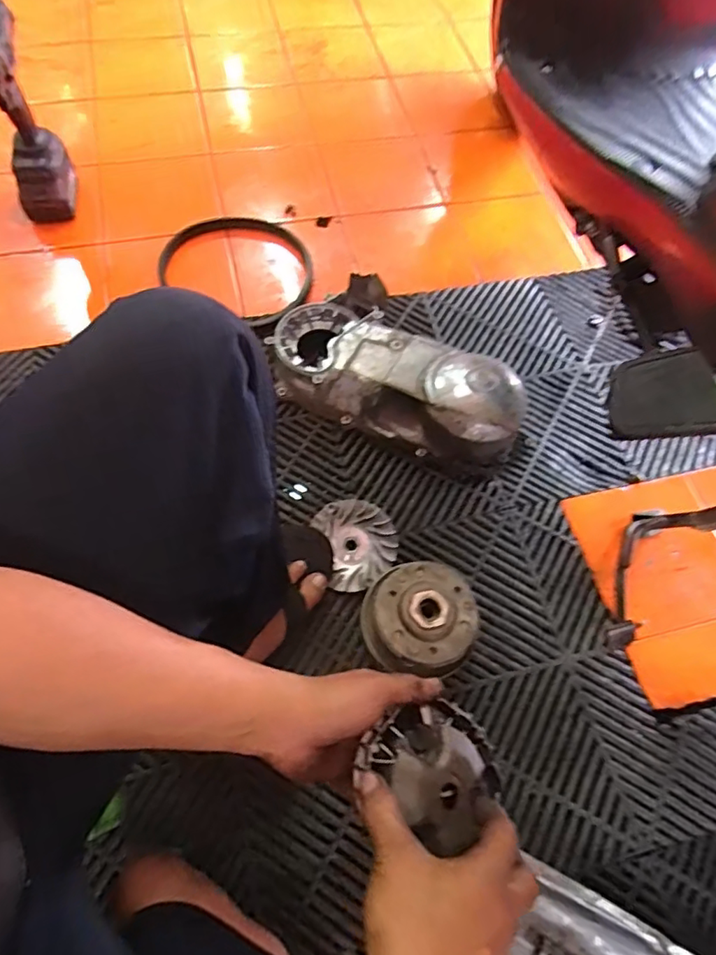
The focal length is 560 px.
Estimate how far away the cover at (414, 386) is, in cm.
79.1
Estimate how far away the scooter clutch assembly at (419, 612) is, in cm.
64.8
